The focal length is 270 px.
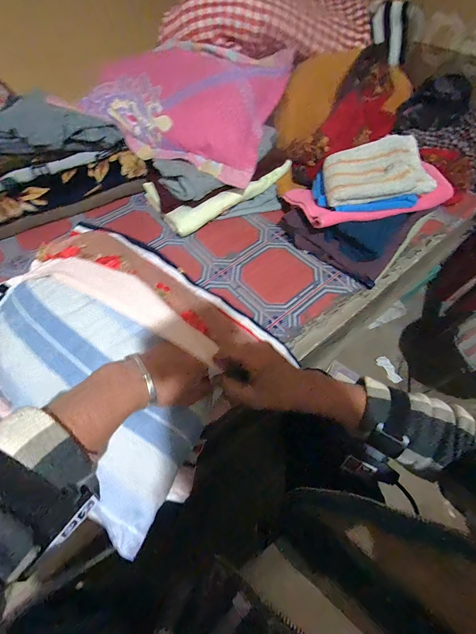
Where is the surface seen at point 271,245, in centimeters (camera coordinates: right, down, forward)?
(7.4, -15.9, 61.2)

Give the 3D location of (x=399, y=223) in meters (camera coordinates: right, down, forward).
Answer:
(0.329, -0.191, 0.561)

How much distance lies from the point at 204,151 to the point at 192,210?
4.97 inches

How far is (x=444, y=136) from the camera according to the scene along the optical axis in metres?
0.703

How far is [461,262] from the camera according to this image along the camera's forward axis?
38.13 inches

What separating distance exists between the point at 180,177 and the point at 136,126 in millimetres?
189

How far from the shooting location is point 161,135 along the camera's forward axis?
63.9 centimetres

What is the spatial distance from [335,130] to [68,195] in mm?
676

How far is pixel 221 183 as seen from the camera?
24.19 inches

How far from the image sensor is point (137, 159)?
671 millimetres

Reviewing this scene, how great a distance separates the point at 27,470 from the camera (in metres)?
0.182

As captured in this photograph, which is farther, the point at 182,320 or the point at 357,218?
the point at 357,218

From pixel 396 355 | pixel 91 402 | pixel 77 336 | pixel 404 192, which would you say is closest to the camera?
pixel 91 402

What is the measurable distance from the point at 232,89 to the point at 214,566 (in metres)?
0.915

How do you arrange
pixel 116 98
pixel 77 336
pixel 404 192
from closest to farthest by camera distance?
pixel 77 336, pixel 404 192, pixel 116 98

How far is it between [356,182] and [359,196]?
0.038 m

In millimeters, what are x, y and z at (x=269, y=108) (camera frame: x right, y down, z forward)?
(72, -483, 637)

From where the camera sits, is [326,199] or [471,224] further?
[471,224]

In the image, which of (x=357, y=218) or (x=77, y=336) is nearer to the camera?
(x=77, y=336)

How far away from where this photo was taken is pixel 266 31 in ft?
2.158

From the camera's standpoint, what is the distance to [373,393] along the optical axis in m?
0.321

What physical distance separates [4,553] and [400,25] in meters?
1.156

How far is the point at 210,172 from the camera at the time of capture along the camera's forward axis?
611 millimetres
